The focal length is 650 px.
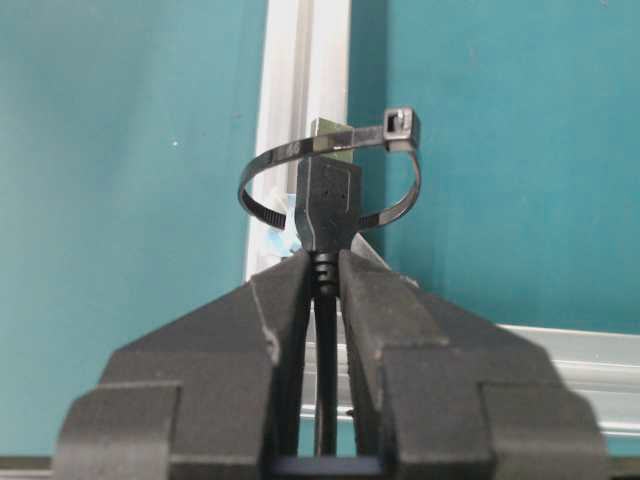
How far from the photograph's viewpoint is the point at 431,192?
252 mm

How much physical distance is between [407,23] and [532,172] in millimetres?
83

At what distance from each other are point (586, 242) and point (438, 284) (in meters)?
0.065

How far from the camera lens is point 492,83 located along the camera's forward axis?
27.5cm

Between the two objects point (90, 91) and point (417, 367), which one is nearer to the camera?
point (417, 367)

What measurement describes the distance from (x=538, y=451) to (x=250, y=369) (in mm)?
32

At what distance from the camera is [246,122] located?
0.250 m

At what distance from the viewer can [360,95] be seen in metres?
0.262

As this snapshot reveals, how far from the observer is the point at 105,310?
0.717 feet

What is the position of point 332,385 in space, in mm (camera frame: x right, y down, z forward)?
(4, 33, 156)

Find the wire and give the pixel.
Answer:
[327,401]

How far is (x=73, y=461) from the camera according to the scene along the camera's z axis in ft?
0.210

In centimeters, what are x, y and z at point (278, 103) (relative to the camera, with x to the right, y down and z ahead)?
(-1.3, -5.0, 22.2)

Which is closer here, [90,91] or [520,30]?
[90,91]

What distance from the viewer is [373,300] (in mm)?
105

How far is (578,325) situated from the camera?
243 mm

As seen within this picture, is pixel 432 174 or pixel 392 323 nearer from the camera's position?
pixel 392 323

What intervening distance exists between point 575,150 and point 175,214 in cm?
16.5
